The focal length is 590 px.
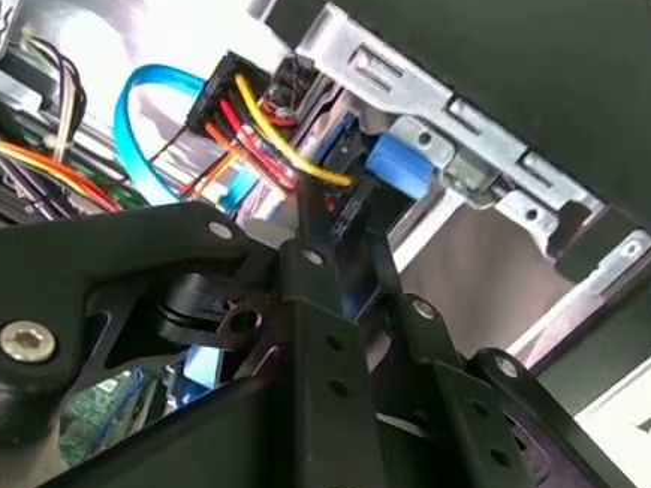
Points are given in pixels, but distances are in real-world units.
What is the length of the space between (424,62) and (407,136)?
0.084ft

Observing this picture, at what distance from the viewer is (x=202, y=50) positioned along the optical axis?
0.29 meters

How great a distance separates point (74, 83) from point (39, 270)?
199 mm

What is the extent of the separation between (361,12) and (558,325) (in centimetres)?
9.7

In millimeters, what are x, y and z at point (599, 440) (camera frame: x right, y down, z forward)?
(184, 133, 404)

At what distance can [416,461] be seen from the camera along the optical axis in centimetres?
8.7

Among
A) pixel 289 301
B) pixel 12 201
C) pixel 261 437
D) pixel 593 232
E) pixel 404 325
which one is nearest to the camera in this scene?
pixel 261 437

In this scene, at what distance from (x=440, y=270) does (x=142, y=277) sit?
0.706ft

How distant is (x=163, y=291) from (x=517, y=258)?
0.516 ft

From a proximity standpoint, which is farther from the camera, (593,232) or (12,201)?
(12,201)

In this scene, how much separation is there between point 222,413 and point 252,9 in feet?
0.29

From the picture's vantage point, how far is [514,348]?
0.552 ft

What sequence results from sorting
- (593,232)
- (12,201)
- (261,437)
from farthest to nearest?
(12,201), (593,232), (261,437)

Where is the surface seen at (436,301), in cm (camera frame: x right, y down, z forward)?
(5.1, 2.7, 27.8)

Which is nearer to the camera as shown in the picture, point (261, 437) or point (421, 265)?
point (261, 437)

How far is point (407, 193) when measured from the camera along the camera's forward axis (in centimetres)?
15.4

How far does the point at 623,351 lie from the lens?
0.16m

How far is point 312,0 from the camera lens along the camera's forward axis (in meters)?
0.13

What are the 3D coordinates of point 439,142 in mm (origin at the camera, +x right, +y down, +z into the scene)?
(28, -25, 150)

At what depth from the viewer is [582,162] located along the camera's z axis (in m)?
0.14

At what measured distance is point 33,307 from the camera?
2.87 inches

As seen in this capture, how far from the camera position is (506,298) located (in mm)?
220

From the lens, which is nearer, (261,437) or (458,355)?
(261,437)
